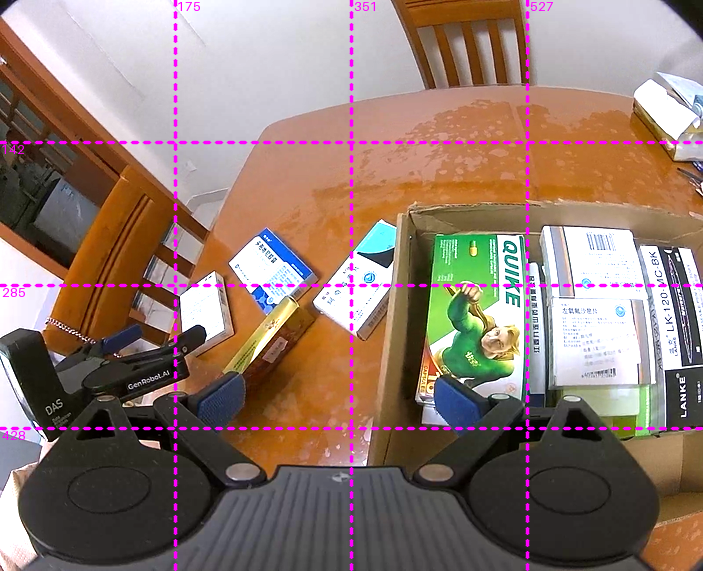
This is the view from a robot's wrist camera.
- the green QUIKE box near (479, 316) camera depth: 0.207 m
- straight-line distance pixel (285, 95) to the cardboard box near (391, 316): 1.266 m
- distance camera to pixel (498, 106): 0.402 m
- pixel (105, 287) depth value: 0.504 m
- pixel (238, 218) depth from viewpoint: 0.493 m
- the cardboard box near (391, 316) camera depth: 0.204 m
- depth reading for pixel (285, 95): 1.116 m
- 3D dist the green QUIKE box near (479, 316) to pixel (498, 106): 0.401 m
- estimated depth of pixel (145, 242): 0.572 m
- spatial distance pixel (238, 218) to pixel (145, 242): 0.247 m
